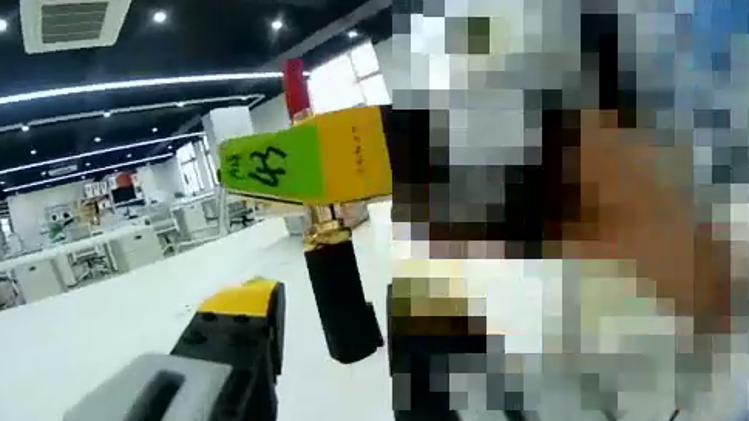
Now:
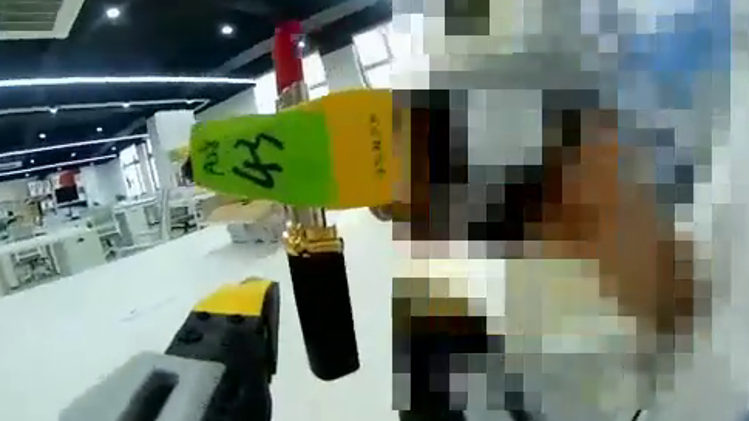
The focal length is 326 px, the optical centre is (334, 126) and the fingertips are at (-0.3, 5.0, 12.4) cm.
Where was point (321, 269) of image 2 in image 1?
[337, 264]
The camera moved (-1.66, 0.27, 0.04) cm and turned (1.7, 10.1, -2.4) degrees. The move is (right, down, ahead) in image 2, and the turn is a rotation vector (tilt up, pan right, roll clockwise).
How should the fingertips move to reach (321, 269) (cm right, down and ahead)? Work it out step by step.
In image 1: (337, 264)
Lens distortion: small
With the camera's turn undone = (337, 264) rotated by (-1.7, -10.1, 2.4) degrees = (272, 277)
Shift in x = 272 - 321 = -49 px
Pixels from centre = 272 - 334 = -62 px
Depth = (focal length * move right - pixels from centre * move ahead) / shift = (326 * (-1.66) - (-62) * 0.04) / (-49) = (-541.16 - (-2.48)) / (-49) = -538.68 / (-49) = 11.0 cm
Right of the camera ~ -0.5 cm
Down from the camera ~ 5.2 cm
Offset = (right, down, depth) - fingertips = (-0.5, 5.2, 11.0) - (-0.3, 5.0, 12.4) = (-0.2, 0.2, -1.4) cm
Between the fingers? yes
